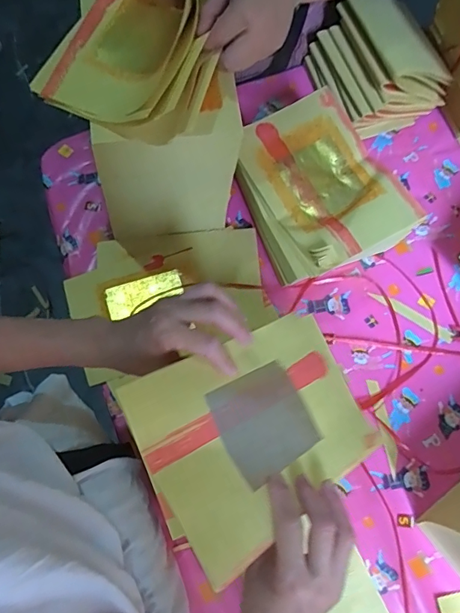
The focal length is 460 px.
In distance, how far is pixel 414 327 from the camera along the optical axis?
649 millimetres

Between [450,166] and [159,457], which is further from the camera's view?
[450,166]

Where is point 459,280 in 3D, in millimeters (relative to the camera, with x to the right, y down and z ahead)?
(328, -36, 669)

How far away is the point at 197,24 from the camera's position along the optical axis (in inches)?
18.72

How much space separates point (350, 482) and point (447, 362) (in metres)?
0.210

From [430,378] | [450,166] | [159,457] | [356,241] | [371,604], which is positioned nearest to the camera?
[159,457]

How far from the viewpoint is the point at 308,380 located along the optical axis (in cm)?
46.7

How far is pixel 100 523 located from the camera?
36.9 cm

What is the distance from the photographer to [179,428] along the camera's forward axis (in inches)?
14.47

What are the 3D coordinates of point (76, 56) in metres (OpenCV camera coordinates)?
(-0.169, -0.274, 0.519)

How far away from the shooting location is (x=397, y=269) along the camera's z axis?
0.674m

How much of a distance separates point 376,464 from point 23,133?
5.168 ft

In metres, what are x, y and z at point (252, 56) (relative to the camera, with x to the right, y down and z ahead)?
(0.023, -0.260, 0.493)

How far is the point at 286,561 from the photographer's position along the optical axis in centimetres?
34.1

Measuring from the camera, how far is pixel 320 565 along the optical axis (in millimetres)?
344

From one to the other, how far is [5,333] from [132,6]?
1.308 feet

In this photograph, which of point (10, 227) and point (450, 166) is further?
point (10, 227)

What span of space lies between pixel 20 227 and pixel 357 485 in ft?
4.580

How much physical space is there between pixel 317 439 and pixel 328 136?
1.314 ft

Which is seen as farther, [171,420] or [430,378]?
[430,378]

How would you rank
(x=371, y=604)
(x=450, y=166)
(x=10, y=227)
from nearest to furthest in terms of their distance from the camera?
1. (x=371, y=604)
2. (x=450, y=166)
3. (x=10, y=227)

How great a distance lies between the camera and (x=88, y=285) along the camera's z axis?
2.191ft

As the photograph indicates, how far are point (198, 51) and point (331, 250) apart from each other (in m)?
0.255
